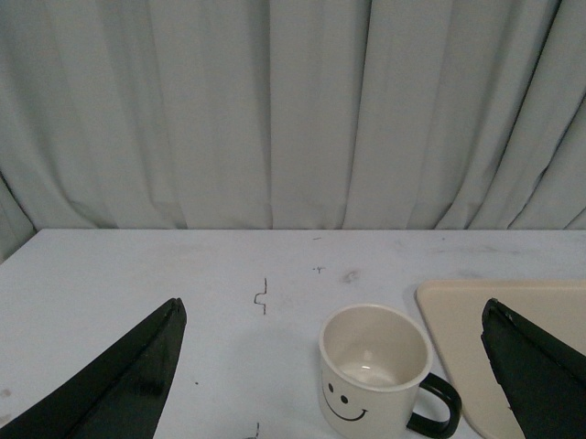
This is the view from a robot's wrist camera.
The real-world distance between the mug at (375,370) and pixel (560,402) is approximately 33.6cm.
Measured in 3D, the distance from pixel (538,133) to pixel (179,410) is 56.7cm.
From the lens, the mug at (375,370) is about 38.7cm away.
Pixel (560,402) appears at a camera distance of 7.5cm.
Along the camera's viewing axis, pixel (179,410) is 34.6cm out.
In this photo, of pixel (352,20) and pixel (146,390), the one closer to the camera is pixel (146,390).
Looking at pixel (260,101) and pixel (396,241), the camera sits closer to pixel (260,101).
